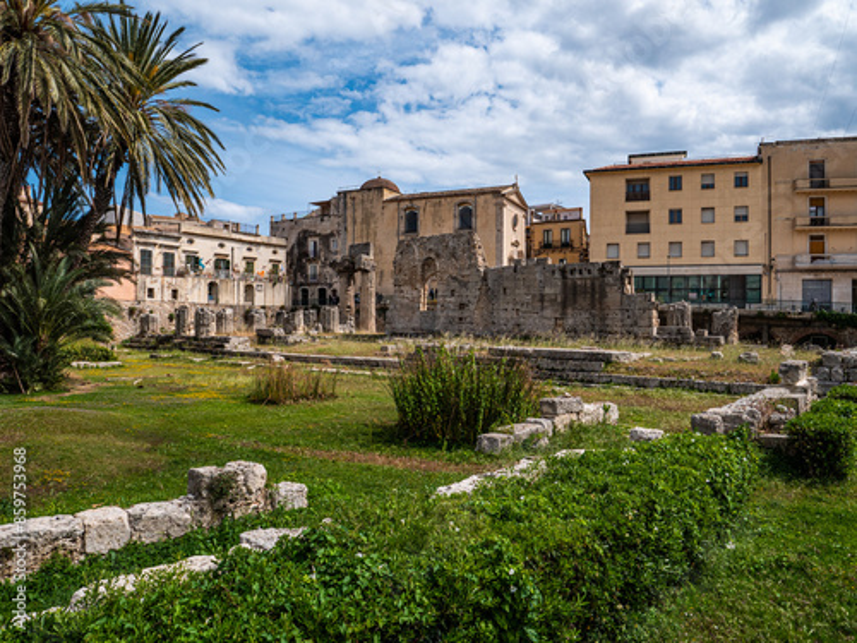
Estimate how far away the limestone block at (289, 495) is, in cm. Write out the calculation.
Edges: (270, 495), (307, 495)
Real size ≈ 32.9 cm
Size in pixels = 307 − 270 = 37 px
Focal length ≈ 590 px
Depth = focal length × real size / size in pixels = 590 × 32.9 / 37 = 524.6 cm
